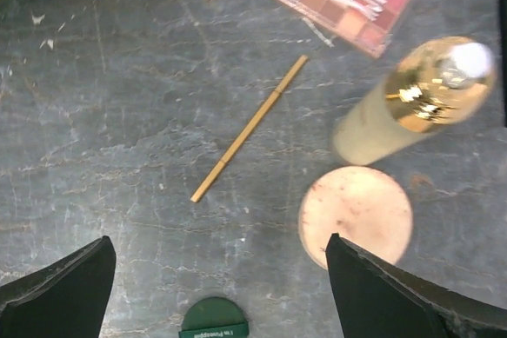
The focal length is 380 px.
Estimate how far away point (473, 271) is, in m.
0.302
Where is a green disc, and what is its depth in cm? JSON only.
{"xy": [214, 333], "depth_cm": 29.1}
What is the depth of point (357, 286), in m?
0.117
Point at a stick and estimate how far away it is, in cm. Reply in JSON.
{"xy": [291, 74], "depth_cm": 31.1}
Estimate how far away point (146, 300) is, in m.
0.304
